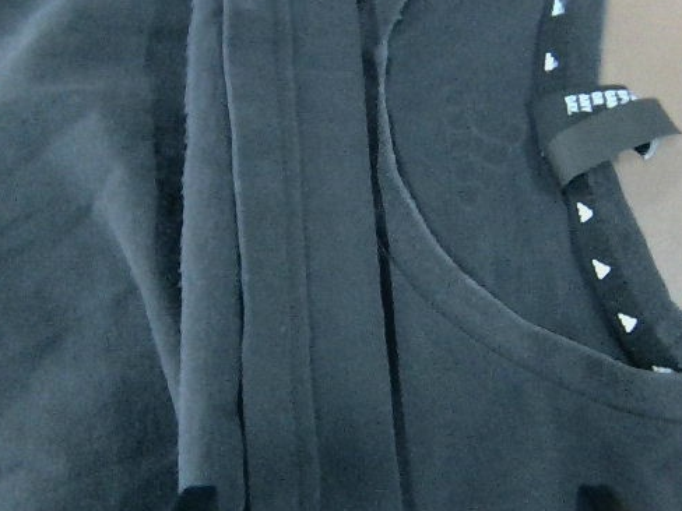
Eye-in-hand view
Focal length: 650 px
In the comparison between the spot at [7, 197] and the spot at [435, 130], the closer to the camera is the spot at [7, 197].
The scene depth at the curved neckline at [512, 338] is 205 millimetres.
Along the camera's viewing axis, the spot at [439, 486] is 190 millimetres out.
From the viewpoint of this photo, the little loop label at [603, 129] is 223 millimetres away.
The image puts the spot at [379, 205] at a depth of 215 millimetres.
